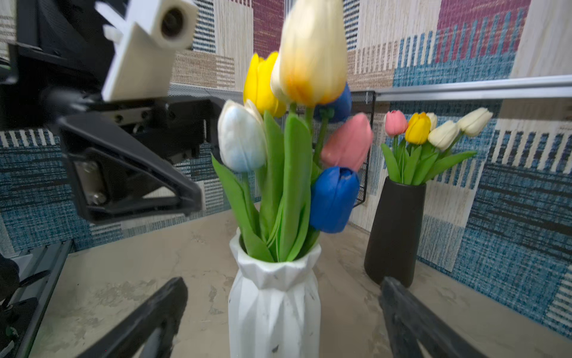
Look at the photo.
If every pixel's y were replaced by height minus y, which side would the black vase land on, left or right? right
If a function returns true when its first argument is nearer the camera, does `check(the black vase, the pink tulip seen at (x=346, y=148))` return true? no
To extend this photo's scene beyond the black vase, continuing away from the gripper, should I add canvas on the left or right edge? right
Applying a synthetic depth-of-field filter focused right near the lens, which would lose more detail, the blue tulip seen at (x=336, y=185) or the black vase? the black vase
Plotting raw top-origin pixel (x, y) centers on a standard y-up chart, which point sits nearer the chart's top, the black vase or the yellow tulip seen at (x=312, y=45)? the black vase
